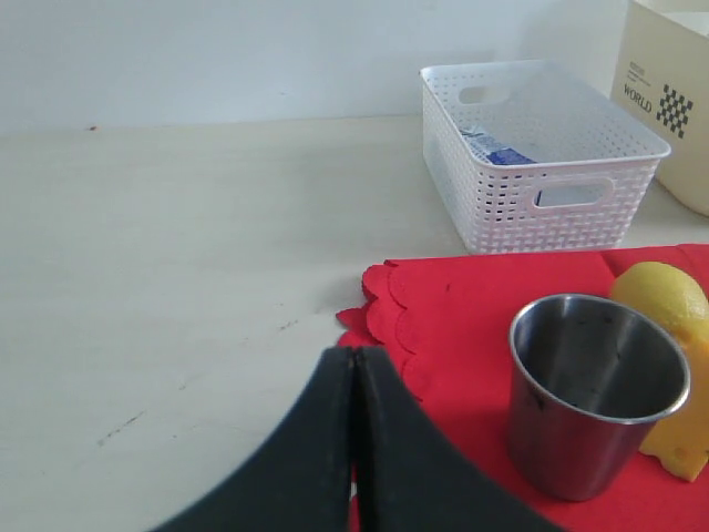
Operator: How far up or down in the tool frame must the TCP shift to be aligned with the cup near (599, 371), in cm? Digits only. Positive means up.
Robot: -9.4
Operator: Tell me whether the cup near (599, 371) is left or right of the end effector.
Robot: right
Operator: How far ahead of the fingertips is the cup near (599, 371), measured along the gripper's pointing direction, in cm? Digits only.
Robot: 14.7
